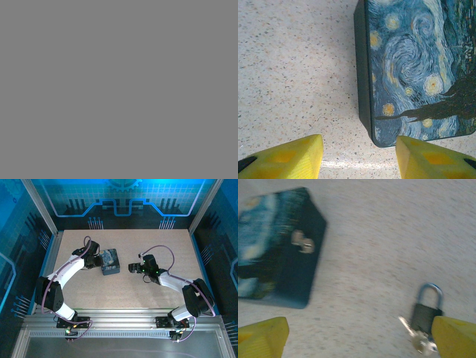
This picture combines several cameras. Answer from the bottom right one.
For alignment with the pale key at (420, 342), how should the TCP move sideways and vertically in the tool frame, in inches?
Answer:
The offset is 2.7 in to the right and 2.8 in down.
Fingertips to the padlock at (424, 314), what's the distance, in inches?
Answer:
Close to 4.0 in.
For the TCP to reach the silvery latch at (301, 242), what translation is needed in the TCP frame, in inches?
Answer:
Shift 3.1 in to the left, 0.7 in up and 5.1 in forward.
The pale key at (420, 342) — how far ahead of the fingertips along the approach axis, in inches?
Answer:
The pale key at (420, 342) is 1.6 in ahead.
